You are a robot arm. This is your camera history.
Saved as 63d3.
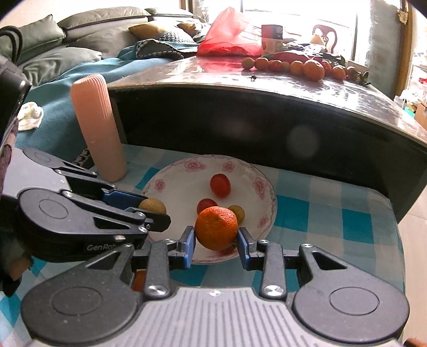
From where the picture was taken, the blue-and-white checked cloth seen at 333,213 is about 24.5 centimetres away.
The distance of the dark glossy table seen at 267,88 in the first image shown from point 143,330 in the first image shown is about 26.4 centimetres.
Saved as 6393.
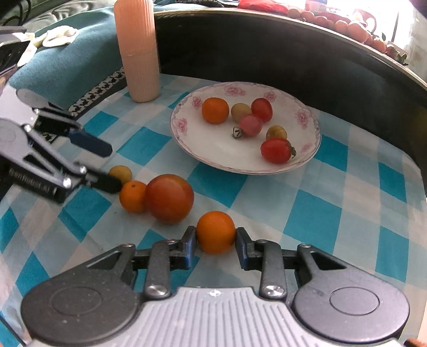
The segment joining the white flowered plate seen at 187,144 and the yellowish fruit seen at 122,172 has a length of 7.3 centimetres.
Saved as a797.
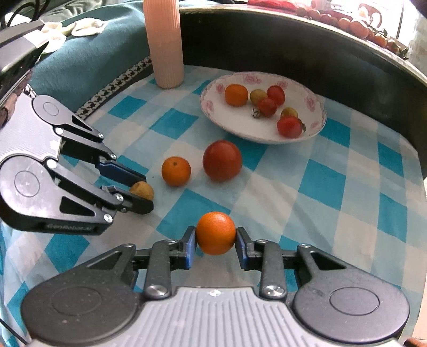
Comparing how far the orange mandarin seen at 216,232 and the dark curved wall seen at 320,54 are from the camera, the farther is the dark curved wall.
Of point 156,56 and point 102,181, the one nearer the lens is point 102,181.
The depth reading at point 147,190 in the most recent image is 18.0 centimetres.
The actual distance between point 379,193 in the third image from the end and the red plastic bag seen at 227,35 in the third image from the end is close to 62.3 centimetres.
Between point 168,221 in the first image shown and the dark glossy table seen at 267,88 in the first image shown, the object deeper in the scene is the dark glossy table seen at 267,88 in the first image shown.
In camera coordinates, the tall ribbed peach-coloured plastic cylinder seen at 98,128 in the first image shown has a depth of 24.3 centimetres.
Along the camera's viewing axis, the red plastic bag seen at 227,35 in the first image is 51.8 centimetres out.
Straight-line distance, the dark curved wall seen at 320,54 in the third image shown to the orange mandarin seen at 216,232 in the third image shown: 30.7 centimetres.
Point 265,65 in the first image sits 33.3 centimetres from the camera.
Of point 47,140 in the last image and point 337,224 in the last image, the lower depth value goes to point 47,140 in the last image.
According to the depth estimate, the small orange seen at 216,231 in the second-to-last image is 12.6 centimetres from the camera.
